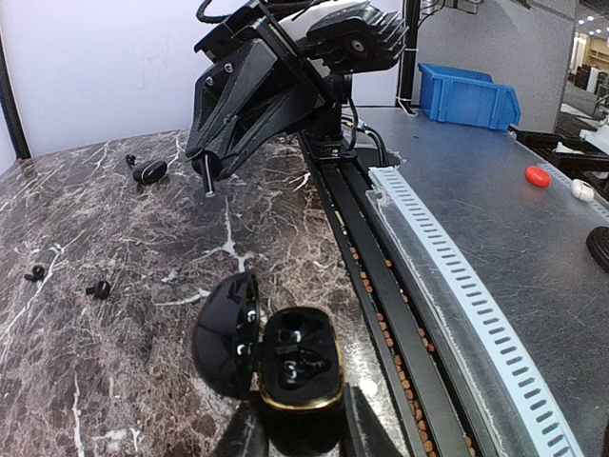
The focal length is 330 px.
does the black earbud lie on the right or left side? left
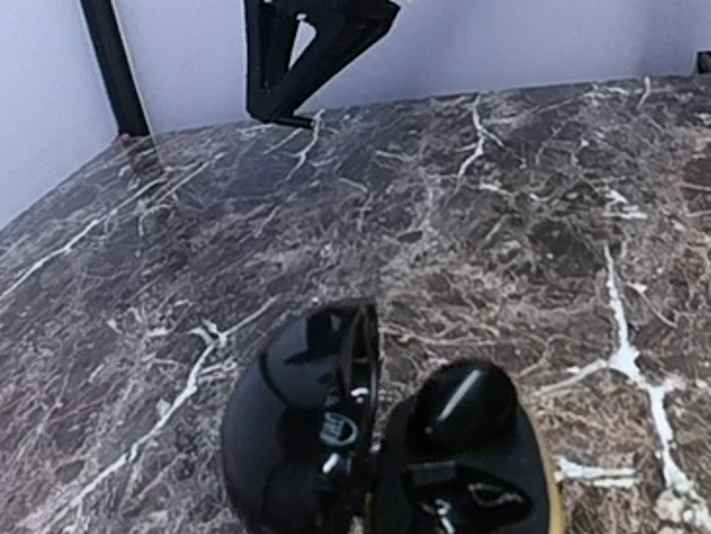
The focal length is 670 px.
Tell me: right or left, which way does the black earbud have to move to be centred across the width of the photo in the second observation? left
